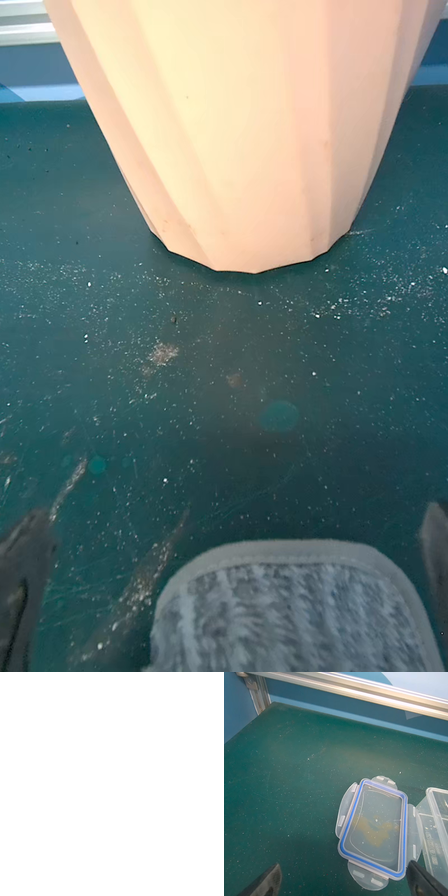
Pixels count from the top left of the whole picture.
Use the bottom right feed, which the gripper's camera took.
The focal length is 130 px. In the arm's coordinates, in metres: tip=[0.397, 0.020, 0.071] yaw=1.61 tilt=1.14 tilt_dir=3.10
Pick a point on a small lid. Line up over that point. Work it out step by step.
Small lid: at (375, 827)
Going straight down, the gripper lands at: (334, 874)
Gap right in the image ~ 0.056 m
Gap up in the image ~ 0.056 m
Image right, in the arm's axes = (cos(yaw), sin(yaw)) = (cos(1.61), sin(1.61)) = (-0.039, 0.999)
Image up, in the arm's axes = (-sin(yaw), cos(yaw)) = (-0.999, -0.039)
Move = gap right * image right + gap up * image up = 0.056 * (-0.039, 0.999) + 0.056 * (-0.999, -0.039) = (-0.058, 0.054) m
Goal = tip + move = (0.397, 0.020) + (-0.058, 0.054) = (0.339, 0.074) m
Distance to move = sqrt((-0.058)**2 + 0.054**2) = 0.079 m
Already lined up (within 0.02 m)? 0.079 >= 0.02, so no
